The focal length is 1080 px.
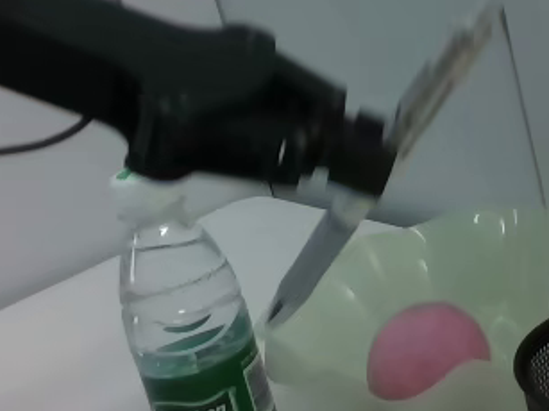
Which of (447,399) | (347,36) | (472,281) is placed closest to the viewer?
(447,399)

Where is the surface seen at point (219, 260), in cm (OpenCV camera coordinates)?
(-2.7, 2.7, 54.2)

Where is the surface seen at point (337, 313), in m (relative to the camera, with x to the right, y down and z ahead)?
(0.039, 0.067, 0.673)

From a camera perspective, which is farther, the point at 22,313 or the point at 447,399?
the point at 22,313

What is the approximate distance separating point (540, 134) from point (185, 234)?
0.273 m

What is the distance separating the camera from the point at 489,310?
67.0 cm

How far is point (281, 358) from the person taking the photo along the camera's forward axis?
0.595 metres

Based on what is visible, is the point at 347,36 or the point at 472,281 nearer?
the point at 472,281

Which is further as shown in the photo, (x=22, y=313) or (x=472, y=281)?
(x=22, y=313)

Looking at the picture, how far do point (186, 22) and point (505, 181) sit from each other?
396 millimetres

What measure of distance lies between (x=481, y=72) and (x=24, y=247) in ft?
1.500

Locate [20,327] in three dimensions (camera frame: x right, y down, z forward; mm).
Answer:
(-202, 97, 904)

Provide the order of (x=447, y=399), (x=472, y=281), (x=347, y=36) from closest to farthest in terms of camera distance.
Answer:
(x=447, y=399), (x=472, y=281), (x=347, y=36)

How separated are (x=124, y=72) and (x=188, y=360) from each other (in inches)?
7.11

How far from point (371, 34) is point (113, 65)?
1.457 ft

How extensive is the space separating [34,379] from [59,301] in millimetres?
146

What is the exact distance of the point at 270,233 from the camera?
0.945 metres

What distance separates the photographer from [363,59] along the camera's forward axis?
0.842m

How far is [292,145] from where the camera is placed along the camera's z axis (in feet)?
1.341

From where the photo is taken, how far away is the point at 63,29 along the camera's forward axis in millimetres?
407

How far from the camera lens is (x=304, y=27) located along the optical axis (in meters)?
0.904

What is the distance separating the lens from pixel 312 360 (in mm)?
621

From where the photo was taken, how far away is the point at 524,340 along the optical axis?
42.0cm
